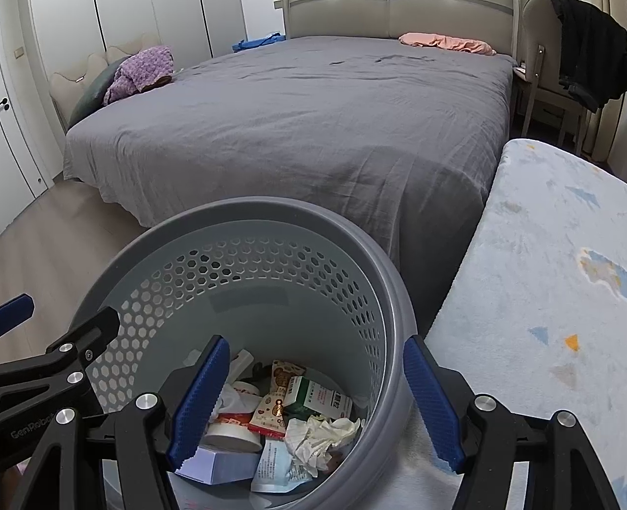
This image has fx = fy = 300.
### As seen in the photo, which lies farther from the camera: the green-white carton located at (319,396) or the point at (501,79)? Tell me briefly.
The point at (501,79), I'd say.

### As seen in the photo, which lies farther from the camera: the point at (274,249) or the point at (523,63)? Tell me briefly.
The point at (523,63), I'd say.

### As seen in the photo, which lies farther from the camera: the point at (341,56) or the point at (209,99)? Tell me briefly.
The point at (341,56), I'd say.

### As seen in the photo, which lies farther from the camera: the point at (453,395) or the point at (292,461)? Tell me briefly.
The point at (292,461), I'd say.

### I'm wondering how far the green-white carton located at (319,396) is from the point at (209,99). Measure in centimeters. No need to be exact. Tell me briefly.
Just about 59cm.

### What's the as-the-crow-flies distance from the point at (501,79) to the point at (274,249) in centimeters? No need to be exact. Tell me briefly.
Roughly 101cm.

### What is the direct line distance between the point at (341,56) and the point at (453,395) in centimeters? No need to be exact. Tell me briefly.
Roughly 120cm.

### Let me check the distance from the point at (523,63) to the point at (292,461). Measure in centimeters. No need to be exact. Tell me briefly.
~221cm

